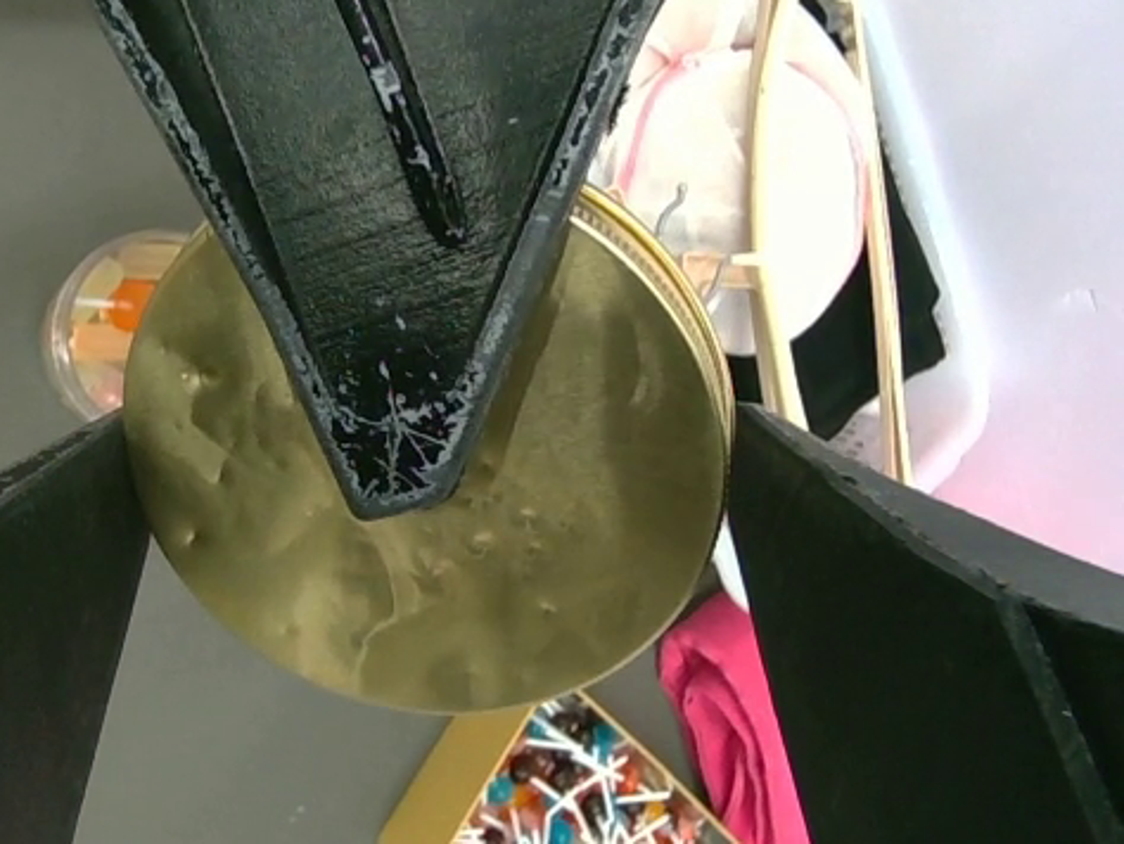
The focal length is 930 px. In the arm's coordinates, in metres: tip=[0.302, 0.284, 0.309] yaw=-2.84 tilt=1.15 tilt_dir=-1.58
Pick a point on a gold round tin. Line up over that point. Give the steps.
Gold round tin: at (503, 596)
Where the gripper would land: (441, 423)
Gap right in the picture ~ -0.005 m, after correcting for the viewing angle (in raw pixels, the point is right of the landing spot)
Gap up in the picture ~ -0.024 m
Picture right, in the arm's axes = (cos(yaw), sin(yaw)) = (cos(-2.84), sin(-2.84)) = (-0.955, -0.297)
Picture up, in the arm's axes = (-sin(yaw), cos(yaw)) = (0.297, -0.955)
Move = gap right * picture right + gap up * picture up = -0.005 * (-0.955, -0.297) + (-0.024) * (0.297, -0.955) = (-0.002, 0.024) m
Goal = tip + move = (0.302, 0.284) + (-0.002, 0.024) = (0.300, 0.308) m
Length of the move = sqrt((-0.002)**2 + 0.024**2) = 0.024 m
Lined up before the move (within 0.02 m)? 0.024 >= 0.02, so no
